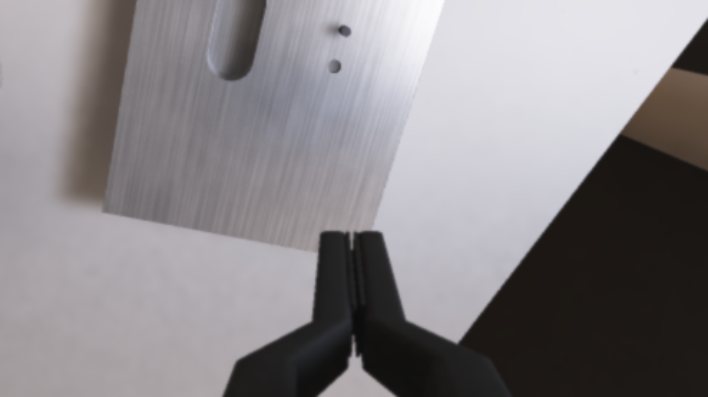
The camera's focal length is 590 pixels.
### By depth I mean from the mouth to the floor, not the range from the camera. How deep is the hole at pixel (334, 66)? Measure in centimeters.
0.5 cm

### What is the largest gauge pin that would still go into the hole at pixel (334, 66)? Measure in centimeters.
0.7 cm

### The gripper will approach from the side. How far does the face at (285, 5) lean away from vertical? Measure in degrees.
90 degrees

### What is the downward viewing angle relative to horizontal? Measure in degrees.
66 degrees

